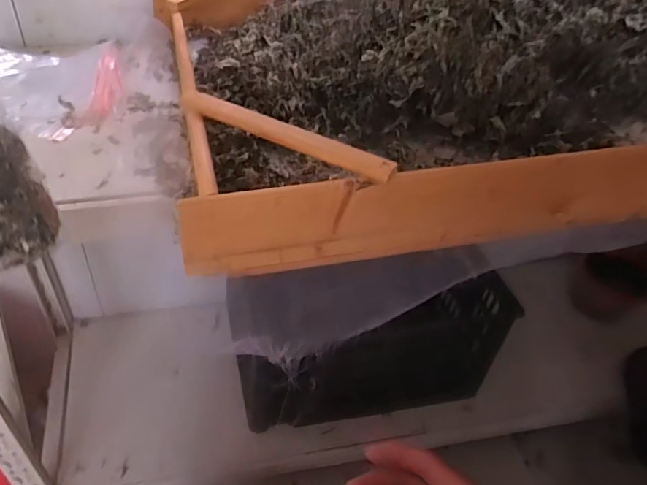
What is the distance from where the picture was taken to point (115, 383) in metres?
1.01

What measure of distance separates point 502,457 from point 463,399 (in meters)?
0.22

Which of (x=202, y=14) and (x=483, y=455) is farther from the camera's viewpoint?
(x=483, y=455)

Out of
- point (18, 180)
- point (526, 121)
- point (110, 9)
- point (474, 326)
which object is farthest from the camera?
point (474, 326)

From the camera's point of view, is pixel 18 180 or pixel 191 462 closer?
pixel 18 180

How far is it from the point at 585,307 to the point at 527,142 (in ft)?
3.14

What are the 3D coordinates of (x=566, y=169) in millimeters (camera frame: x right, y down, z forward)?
(192, -59, 445)

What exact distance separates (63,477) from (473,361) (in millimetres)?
834

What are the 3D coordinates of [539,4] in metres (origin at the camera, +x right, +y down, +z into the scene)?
(0.309, -0.350, 0.796)

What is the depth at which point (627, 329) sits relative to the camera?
136.5 centimetres

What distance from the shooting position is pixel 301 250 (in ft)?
1.38

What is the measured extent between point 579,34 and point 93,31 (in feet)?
2.20

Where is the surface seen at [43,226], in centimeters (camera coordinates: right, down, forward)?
(-19.8, -1.1, 33.6)

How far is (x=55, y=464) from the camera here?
91.2cm

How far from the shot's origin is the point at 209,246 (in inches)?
15.27

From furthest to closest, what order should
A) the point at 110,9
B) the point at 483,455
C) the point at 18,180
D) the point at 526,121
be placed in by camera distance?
the point at 483,455 → the point at 110,9 → the point at 526,121 → the point at 18,180

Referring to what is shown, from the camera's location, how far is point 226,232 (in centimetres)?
38.3

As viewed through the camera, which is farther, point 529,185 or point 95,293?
point 95,293

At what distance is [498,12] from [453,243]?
16.51 inches

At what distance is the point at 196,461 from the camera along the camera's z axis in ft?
3.21

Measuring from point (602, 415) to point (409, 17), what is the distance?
49.25 inches

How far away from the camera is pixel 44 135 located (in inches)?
21.23

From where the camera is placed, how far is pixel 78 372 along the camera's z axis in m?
1.05
